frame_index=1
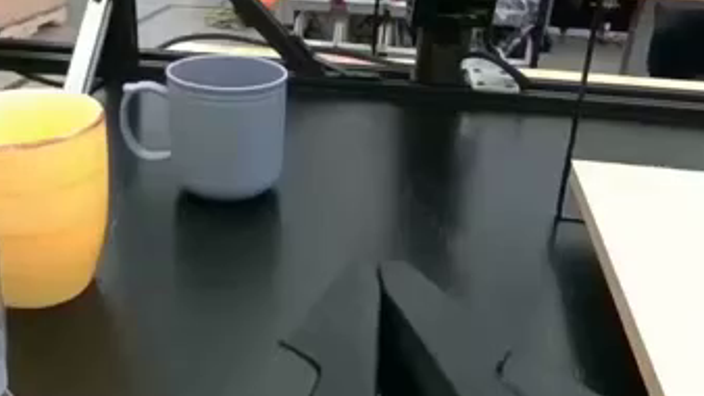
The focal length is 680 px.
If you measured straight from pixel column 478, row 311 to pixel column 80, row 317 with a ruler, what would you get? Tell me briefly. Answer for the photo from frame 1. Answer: 8.8in or so.
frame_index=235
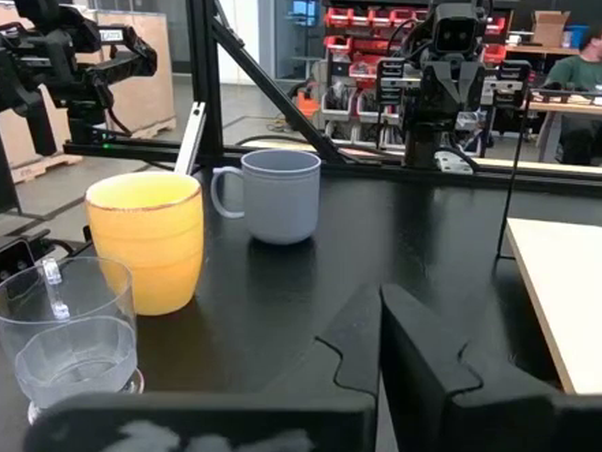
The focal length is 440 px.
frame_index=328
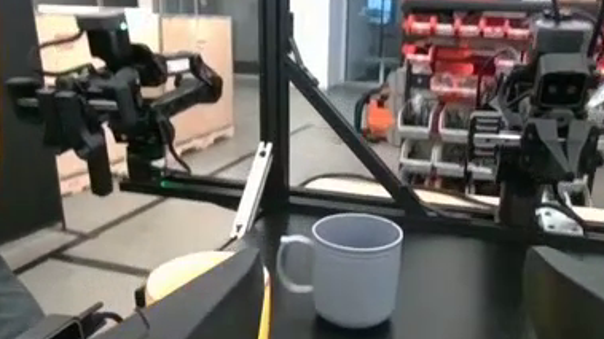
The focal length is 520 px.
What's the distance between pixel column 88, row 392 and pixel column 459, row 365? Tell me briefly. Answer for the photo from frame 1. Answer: roughly 11.2in
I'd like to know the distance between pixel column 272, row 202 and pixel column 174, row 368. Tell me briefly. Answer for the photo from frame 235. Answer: Somewhere around 7.7in.
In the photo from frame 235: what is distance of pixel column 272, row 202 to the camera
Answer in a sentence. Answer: Pixel column 272, row 202 sits about 18.2in away.
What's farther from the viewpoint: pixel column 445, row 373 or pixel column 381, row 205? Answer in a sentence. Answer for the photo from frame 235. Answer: Pixel column 381, row 205 lies farther out.
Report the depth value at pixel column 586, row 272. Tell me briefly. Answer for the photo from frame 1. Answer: Looks like 17.5in.
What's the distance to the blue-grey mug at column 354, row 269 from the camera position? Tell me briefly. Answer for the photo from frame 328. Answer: Looks like 17.9in.
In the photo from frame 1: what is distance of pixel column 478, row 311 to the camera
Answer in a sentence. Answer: It's 15.5in away.
